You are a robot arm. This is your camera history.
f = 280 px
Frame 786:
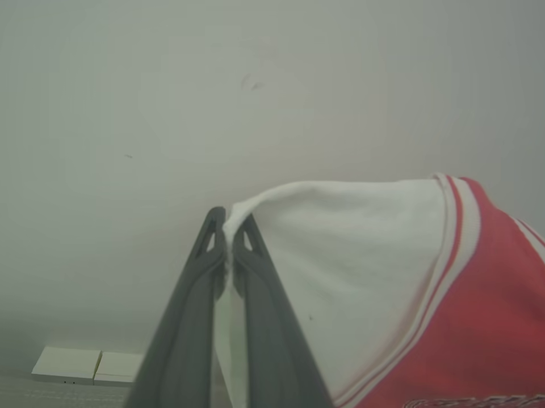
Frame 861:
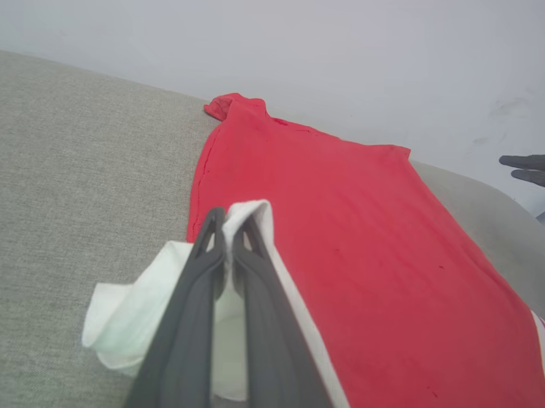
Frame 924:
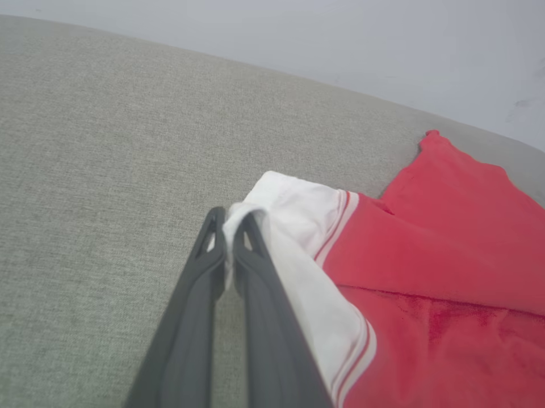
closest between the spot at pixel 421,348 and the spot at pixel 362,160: the spot at pixel 421,348
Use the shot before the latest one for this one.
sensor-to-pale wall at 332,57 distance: 561mm
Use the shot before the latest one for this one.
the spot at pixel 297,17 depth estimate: 500mm
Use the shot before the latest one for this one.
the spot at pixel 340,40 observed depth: 541mm
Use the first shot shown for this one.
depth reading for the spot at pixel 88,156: 274mm
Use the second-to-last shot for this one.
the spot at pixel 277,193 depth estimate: 279mm
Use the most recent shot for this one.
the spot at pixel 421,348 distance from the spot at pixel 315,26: 578mm
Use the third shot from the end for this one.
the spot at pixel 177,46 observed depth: 239mm
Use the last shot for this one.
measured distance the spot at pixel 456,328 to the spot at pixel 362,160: 168mm
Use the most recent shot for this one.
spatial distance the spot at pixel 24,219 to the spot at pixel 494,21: 829mm
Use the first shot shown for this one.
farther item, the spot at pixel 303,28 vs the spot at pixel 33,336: the spot at pixel 33,336
